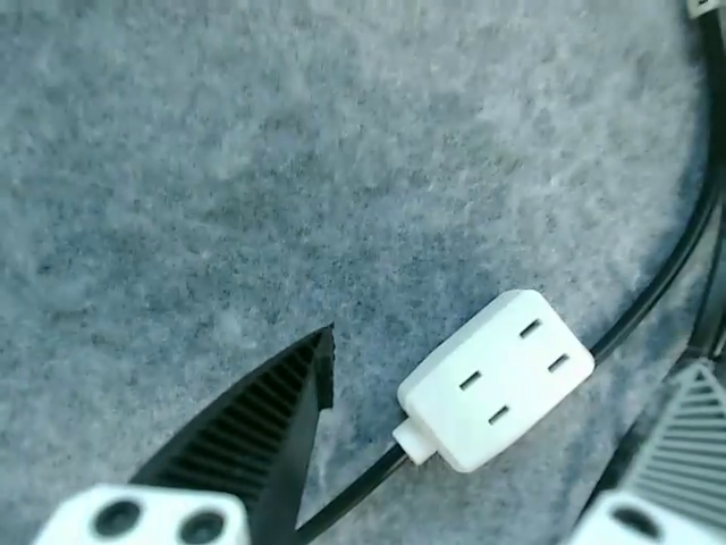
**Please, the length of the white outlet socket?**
Maybe 57 millimeters.

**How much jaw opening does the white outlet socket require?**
My estimate is 34 millimeters.

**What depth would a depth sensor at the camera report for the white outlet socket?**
It's 138 millimeters away.

